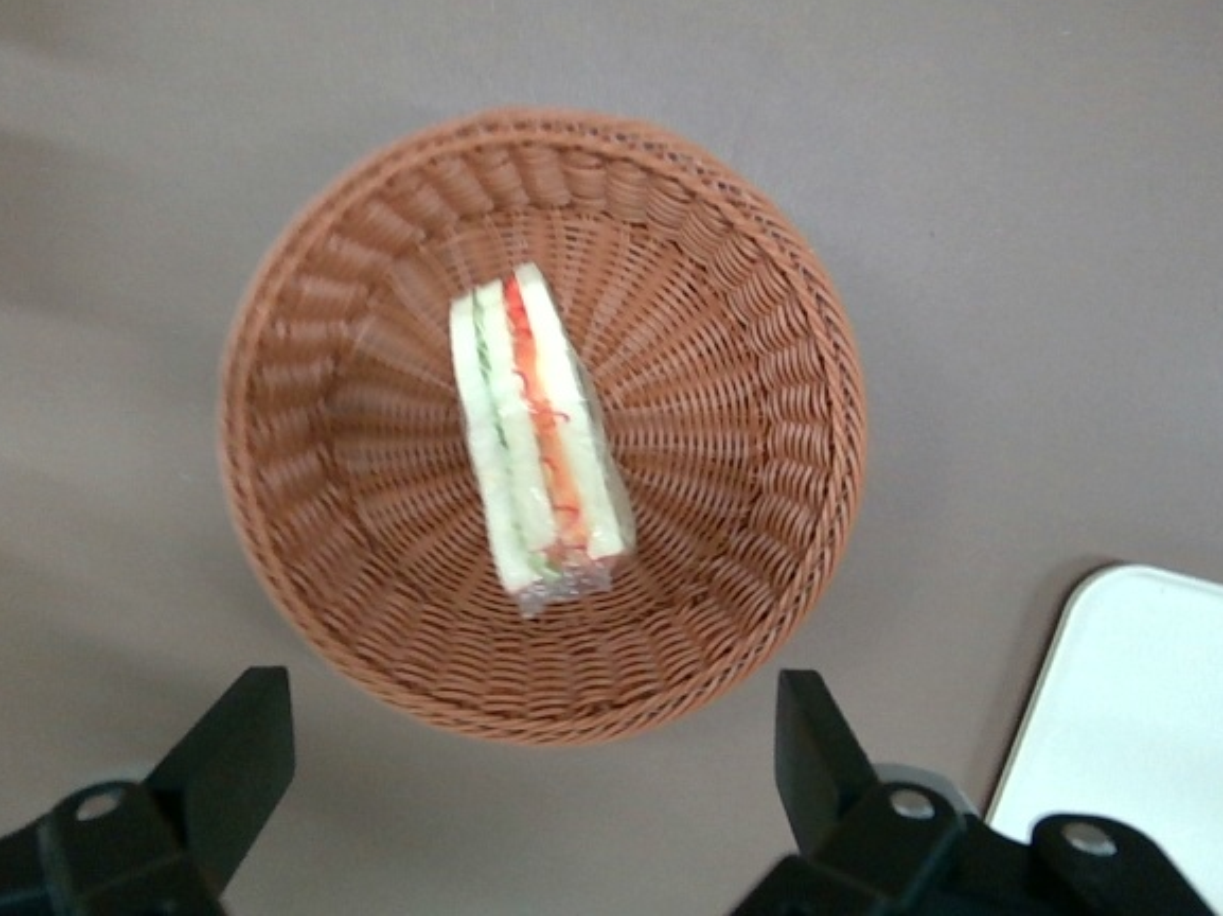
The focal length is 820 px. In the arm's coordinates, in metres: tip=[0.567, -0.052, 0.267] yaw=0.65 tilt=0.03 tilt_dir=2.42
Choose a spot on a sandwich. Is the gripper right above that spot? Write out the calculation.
Sandwich: at (528, 446)
Going straight down, the gripper lands at: (569, 506)
Gap right in the image ≈ -0.017 m
Gap up in the image ≈ 0.021 m
Image right, in the arm's axes = (cos(yaw), sin(yaw)) = (cos(0.65), sin(0.65)) = (0.796, 0.605)
Image up, in the arm's axes = (-sin(yaw), cos(yaw)) = (-0.605, 0.796)
Move = gap right * image right + gap up * image up = -0.017 * (0.796, 0.605) + 0.021 * (-0.605, 0.796) = (-0.026, 0.006) m
New position = tip + move = (0.567, -0.052) + (-0.026, 0.006) = (0.541, -0.046) m
Distance to move = sqrt((-0.026)^2 + 0.006^2) = 0.027 m
Lined up (within 0.02 m)? 0.027 >= 0.02, so no
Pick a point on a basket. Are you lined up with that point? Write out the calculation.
Basket: at (755, 537)
Going straight down, the gripper lands at: (569, 506)
Gap right in the image ≈ 0.087 m
Gap up in the image ≈ -0.041 m
Image right, in the arm's axes = (cos(yaw), sin(yaw)) = (cos(0.65), sin(0.65)) = (0.796, 0.605)
Image up, in the arm's axes = (-sin(yaw), cos(yaw)) = (-0.605, 0.796)
Move = gap right * image right + gap up * image up = 0.087 * (0.796, 0.605) + (-0.041) * (-0.605, 0.796) = (0.094, 0.020) m
New position = tip + move = (0.567, -0.052) + (0.094, 0.020) = (0.661, -0.032) m
Distance to move = sqrt(0.094^2 + 0.020^2) = 0.096 m
Lined up (within 0.02 m)? 0.096 >= 0.02, so no
